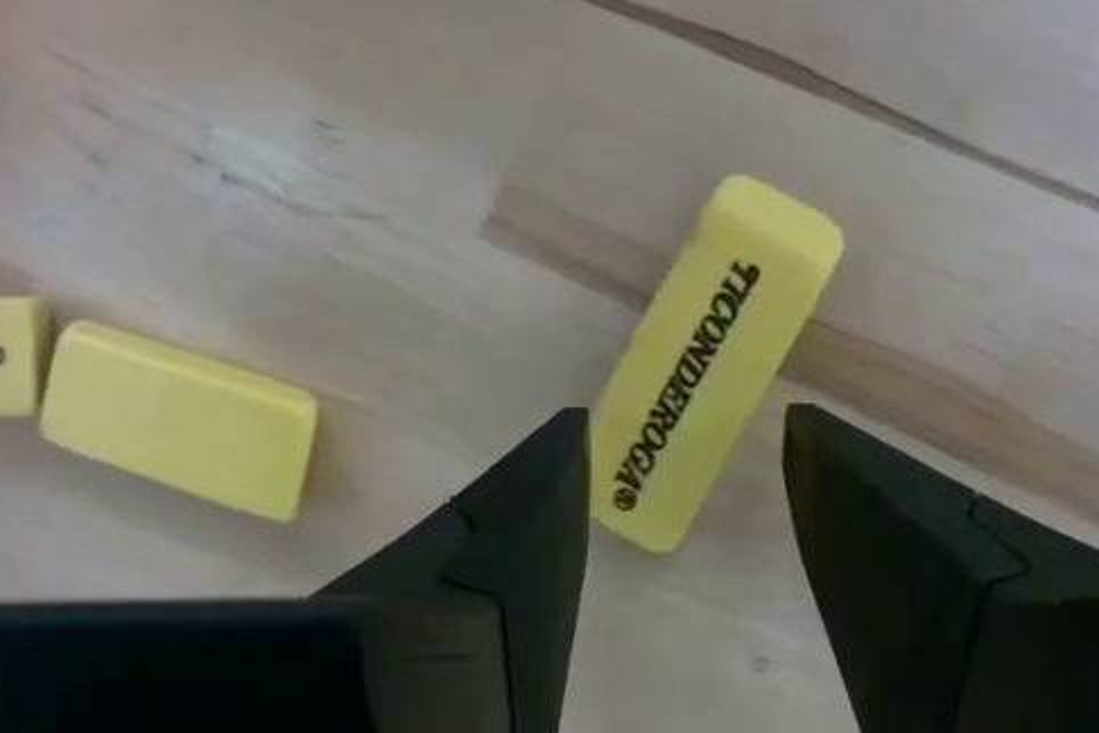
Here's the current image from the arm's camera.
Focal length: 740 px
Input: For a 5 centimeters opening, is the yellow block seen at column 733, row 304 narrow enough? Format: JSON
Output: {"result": true}
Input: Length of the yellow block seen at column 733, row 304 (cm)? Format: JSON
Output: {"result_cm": 5.9}
